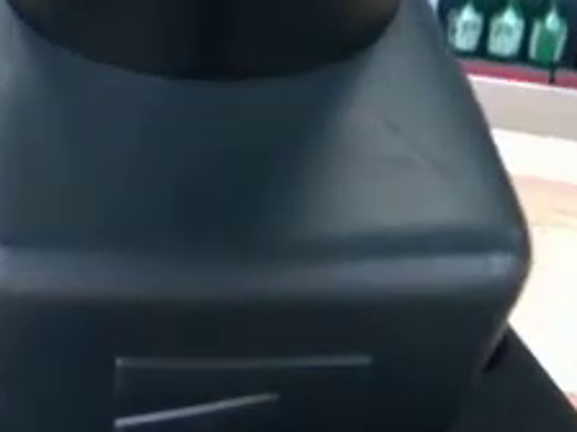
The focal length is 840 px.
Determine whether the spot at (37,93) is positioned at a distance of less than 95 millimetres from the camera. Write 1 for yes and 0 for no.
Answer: 1
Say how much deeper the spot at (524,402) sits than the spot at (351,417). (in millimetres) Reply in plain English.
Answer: Roughly 21 millimetres farther from the camera.
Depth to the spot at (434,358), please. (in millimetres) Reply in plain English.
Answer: The depth is 65 millimetres.
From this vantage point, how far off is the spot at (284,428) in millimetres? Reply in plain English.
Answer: The depth is 68 millimetres.
